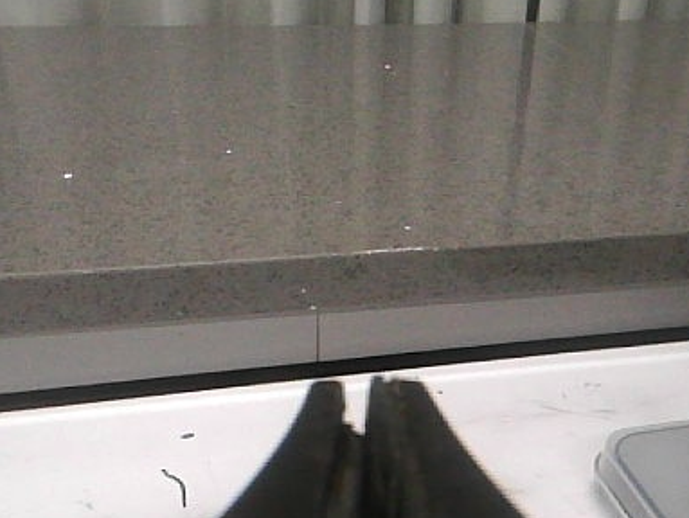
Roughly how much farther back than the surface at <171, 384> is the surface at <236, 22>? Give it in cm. About 57.5cm.
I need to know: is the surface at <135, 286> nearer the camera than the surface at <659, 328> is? Yes.
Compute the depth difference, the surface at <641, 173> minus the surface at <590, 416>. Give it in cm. About 12.2cm.
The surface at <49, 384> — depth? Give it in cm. About 57.1cm.
